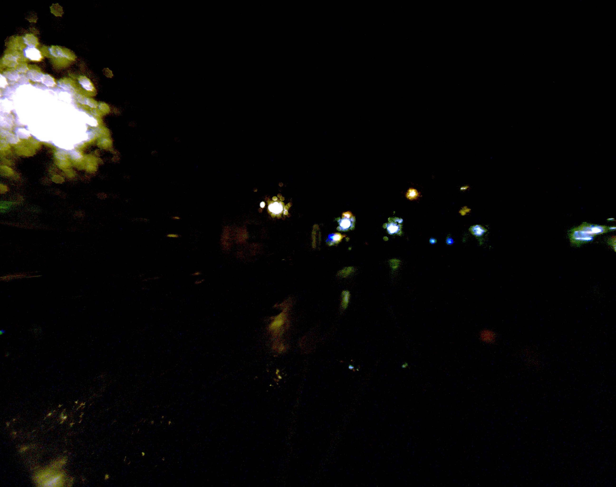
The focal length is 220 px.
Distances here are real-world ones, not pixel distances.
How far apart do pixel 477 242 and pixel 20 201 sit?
143ft

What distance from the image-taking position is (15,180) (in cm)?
510

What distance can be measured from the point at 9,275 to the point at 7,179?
219 centimetres

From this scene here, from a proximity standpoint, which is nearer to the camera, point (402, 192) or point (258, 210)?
point (258, 210)

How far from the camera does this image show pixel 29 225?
17.6 feet

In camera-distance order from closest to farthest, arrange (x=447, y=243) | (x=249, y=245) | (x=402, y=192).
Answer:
(x=249, y=245) → (x=447, y=243) → (x=402, y=192)

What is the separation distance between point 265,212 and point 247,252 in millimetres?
3392

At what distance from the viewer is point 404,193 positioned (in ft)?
148

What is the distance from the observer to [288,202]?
1803cm

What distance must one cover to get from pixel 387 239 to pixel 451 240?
48.0 ft

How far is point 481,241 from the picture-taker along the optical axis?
34.3 metres

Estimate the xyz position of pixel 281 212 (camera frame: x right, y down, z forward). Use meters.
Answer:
(-2.23, -2.72, 17.52)

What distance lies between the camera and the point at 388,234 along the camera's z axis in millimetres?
49658

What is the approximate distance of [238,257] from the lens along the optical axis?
13.4m

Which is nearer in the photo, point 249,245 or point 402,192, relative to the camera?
point 249,245

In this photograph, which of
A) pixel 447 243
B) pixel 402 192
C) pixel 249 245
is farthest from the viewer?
pixel 402 192

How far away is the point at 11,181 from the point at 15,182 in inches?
2.4

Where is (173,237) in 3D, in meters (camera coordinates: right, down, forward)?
(-6.06, -0.35, 9.67)

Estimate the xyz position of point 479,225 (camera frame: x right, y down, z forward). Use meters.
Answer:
(26.32, -3.19, 33.39)

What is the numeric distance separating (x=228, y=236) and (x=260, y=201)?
3.74 metres

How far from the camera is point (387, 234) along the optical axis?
164 feet

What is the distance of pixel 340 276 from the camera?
35.3ft
